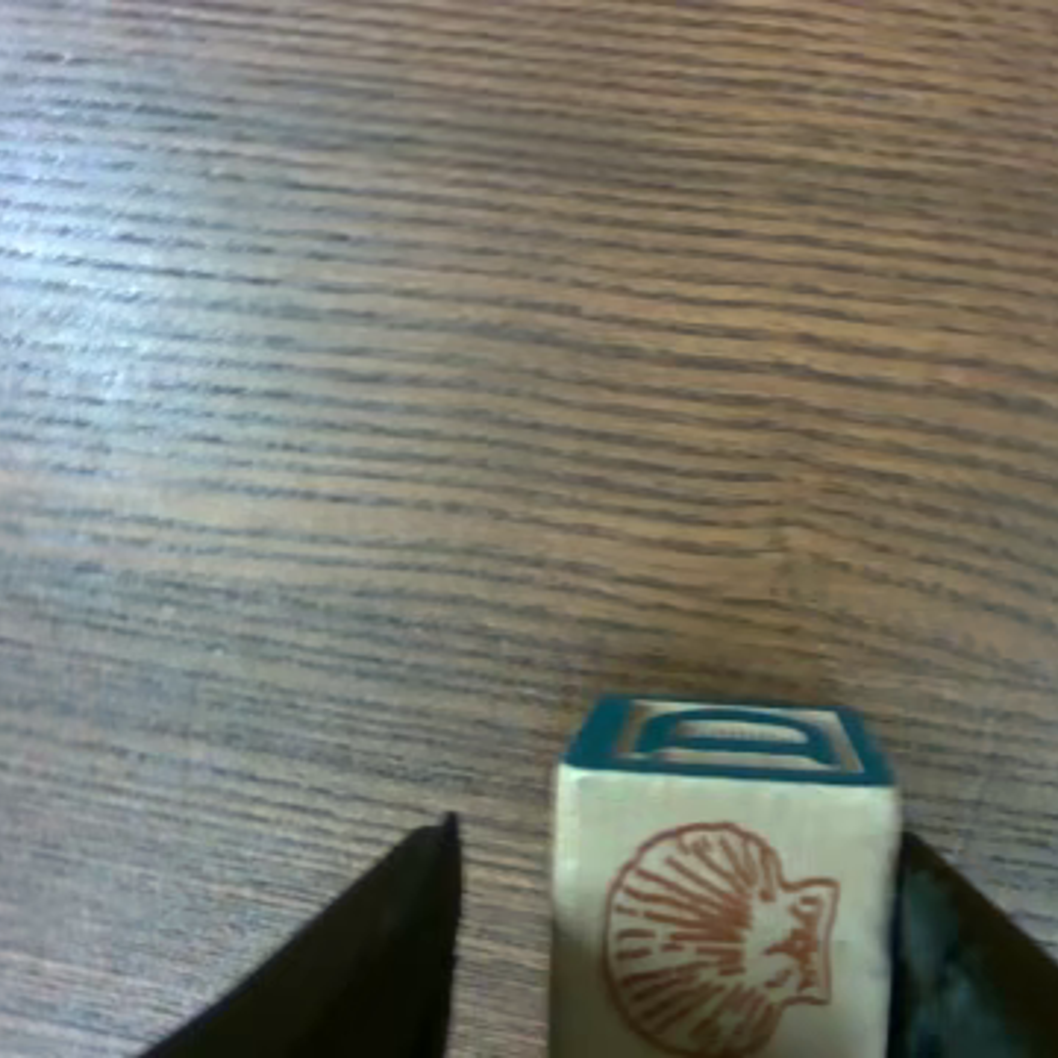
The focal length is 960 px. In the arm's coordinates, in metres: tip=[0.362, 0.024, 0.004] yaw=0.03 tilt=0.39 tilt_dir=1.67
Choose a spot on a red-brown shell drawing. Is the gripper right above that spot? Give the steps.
Red-brown shell drawing: at (718, 930)
Going straight down, the gripper lands at: (665, 876)
Error right in the picture ≈ 0.005 m
Error up in the picture ≈ 0.002 m
Picture right, in the arm's axes = (cos(yaw), sin(yaw)) = (cos(0.03), sin(0.03)) = (1.000, 0.030)
Picture up, in the arm's axes = (-sin(yaw), cos(yaw)) = (-0.030, 1.000)
Move = error right * picture right + error up * picture up = 0.005 * (1.000, 0.030) + 0.002 * (-0.030, 1.000) = (0.005, 0.002) m
Goal = tip + move = (0.362, 0.024) + (0.005, 0.002) = (0.367, 0.026) m
Length of the move = sqrt(0.005^2 + 0.002^2) = 0.005 m
Lined up (within 0.02 m)? 0.005 < 0.02, so yes
